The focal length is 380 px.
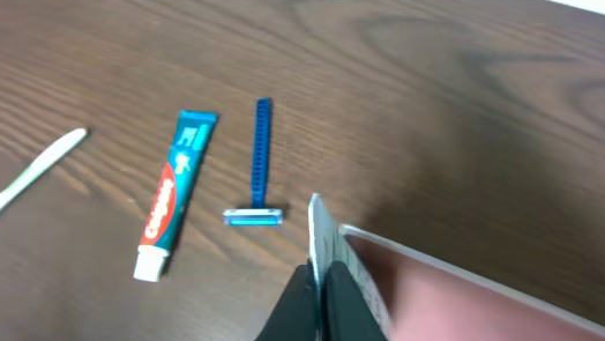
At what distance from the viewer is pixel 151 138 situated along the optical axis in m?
0.342

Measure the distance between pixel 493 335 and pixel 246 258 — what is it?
187 millimetres

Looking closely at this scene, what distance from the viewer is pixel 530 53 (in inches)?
13.31

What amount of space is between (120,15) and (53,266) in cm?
25.7

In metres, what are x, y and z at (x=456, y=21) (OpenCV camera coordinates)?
(0.153, -0.148, 0.358)

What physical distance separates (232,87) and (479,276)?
26.5cm

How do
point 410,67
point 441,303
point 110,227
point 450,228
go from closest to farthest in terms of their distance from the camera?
point 441,303
point 450,228
point 110,227
point 410,67

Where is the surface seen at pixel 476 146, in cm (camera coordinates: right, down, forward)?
(14.8, -2.1, 31.1)

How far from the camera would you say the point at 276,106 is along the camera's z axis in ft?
1.123

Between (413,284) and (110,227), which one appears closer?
(413,284)

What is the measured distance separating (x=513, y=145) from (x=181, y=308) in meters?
0.297

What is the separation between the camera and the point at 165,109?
0.352m

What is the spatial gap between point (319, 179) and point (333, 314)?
0.244 m

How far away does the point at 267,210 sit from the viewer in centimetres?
29.4

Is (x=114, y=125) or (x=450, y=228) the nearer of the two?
(x=450, y=228)

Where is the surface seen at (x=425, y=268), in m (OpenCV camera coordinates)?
(0.092, 0.073, 0.279)

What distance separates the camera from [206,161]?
12.95 inches

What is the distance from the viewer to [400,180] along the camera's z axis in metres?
0.307

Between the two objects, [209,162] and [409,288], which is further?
[209,162]

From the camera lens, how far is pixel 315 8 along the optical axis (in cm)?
37.9

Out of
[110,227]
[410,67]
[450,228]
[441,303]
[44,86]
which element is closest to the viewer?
[441,303]

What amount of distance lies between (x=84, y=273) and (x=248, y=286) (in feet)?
0.432

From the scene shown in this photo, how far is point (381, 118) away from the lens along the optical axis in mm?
328
